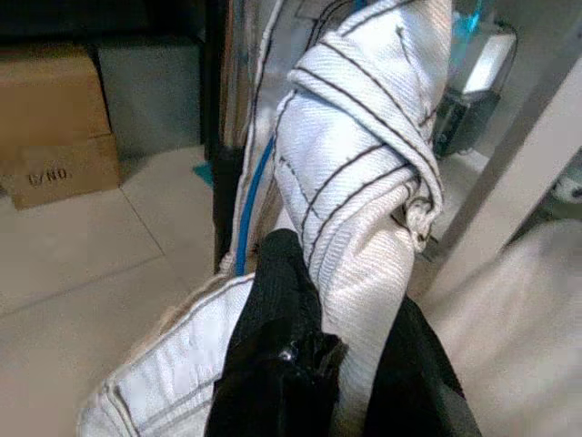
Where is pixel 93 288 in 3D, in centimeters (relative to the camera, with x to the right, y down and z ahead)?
(-51.7, 19.4, 97.3)

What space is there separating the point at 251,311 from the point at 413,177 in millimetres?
38

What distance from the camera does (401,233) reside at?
0.066m

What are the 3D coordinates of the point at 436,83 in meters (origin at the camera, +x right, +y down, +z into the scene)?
(0.033, -0.030, 0.082)

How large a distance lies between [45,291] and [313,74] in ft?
3.628

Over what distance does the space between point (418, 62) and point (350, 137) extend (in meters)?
0.027

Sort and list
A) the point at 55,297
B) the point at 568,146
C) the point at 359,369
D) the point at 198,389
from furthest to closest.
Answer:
the point at 55,297
the point at 568,146
the point at 198,389
the point at 359,369

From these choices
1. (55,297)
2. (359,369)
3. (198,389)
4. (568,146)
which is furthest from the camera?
(55,297)

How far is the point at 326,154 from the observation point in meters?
0.068

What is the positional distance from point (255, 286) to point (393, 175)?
0.032 m

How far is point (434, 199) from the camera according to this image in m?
0.071

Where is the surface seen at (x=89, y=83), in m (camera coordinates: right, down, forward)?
(-0.571, -0.378, 1.054)

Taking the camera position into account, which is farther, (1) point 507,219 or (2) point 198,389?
(1) point 507,219

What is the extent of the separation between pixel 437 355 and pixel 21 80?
120.6cm

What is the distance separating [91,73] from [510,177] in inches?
42.40

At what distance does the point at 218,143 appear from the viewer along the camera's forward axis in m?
0.250

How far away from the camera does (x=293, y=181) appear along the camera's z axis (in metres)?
0.074

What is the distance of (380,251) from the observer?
62 millimetres

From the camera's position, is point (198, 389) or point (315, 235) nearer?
point (315, 235)

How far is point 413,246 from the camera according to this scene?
0.219 feet

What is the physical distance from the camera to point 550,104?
19.98 inches

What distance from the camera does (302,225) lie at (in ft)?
0.233
